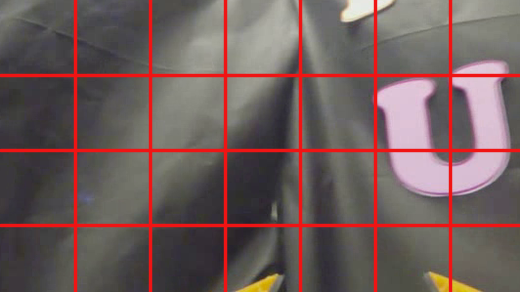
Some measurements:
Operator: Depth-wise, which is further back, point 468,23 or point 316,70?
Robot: point 316,70
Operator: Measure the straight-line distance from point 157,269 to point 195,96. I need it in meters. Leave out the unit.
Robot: 0.426
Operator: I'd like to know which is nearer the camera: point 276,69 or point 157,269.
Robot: point 157,269
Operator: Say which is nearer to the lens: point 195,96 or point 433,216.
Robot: point 433,216
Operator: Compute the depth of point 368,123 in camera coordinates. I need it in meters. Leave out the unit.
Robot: 0.691
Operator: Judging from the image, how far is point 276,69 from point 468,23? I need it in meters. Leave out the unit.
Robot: 0.513
